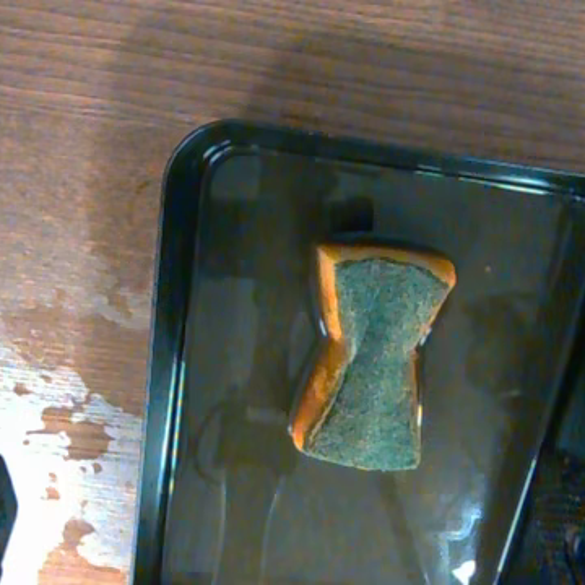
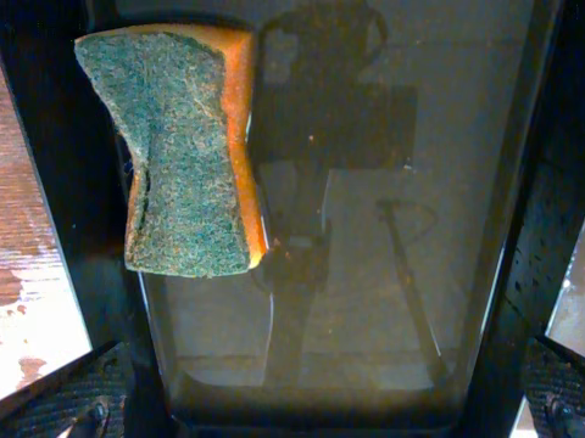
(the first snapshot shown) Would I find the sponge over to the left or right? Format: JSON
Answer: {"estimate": "right"}
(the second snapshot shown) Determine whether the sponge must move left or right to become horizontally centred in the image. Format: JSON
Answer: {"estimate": "right"}
